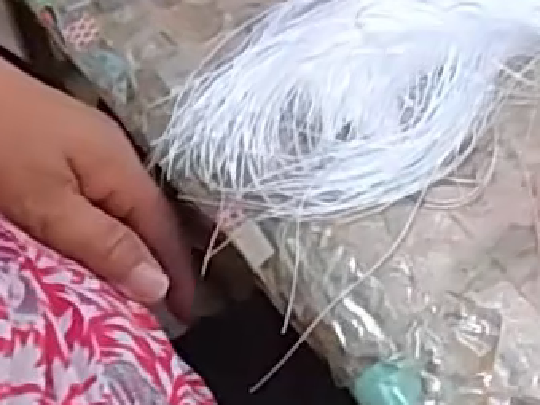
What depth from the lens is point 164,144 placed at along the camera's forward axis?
351 millimetres

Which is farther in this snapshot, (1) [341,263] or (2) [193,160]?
(2) [193,160]

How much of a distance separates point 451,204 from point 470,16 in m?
0.09

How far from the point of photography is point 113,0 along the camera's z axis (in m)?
0.41

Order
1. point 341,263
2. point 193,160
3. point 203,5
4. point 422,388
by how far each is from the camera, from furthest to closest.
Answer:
1. point 203,5
2. point 193,160
3. point 341,263
4. point 422,388

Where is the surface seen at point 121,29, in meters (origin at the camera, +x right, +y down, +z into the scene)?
(-0.064, -0.074, 0.396)

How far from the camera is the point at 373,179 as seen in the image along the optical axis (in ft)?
1.08

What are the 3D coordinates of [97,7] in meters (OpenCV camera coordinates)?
(-0.076, -0.086, 0.406)

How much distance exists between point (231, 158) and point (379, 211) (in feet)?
0.20

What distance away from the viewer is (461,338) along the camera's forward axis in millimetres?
286

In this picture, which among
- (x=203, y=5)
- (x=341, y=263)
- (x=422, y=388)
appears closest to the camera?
(x=422, y=388)

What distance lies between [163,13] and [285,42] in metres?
0.06

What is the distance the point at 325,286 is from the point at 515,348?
0.216ft

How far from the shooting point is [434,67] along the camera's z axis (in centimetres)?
35.7

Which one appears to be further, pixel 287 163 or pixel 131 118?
pixel 131 118

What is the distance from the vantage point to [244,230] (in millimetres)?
323

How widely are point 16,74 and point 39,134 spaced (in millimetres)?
25

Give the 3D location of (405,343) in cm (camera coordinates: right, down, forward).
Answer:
(4.4, 4.6, 28.7)

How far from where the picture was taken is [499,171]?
33.4 centimetres

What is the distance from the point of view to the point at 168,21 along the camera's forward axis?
0.40 metres

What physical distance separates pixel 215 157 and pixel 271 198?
0.03 meters

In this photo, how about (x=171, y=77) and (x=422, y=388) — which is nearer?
(x=422, y=388)

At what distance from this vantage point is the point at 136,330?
0.30m
